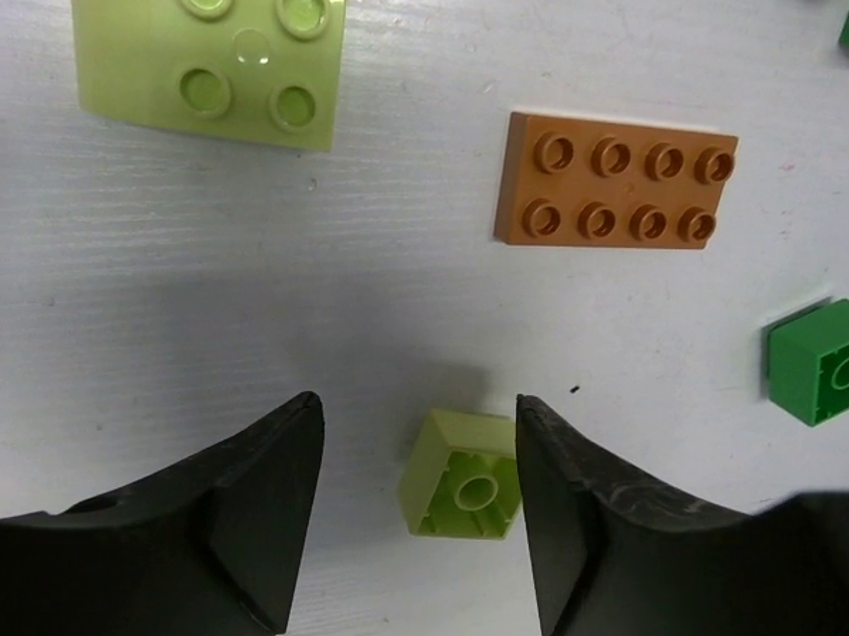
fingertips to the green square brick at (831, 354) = 14.3 centimetres
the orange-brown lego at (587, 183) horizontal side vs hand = right
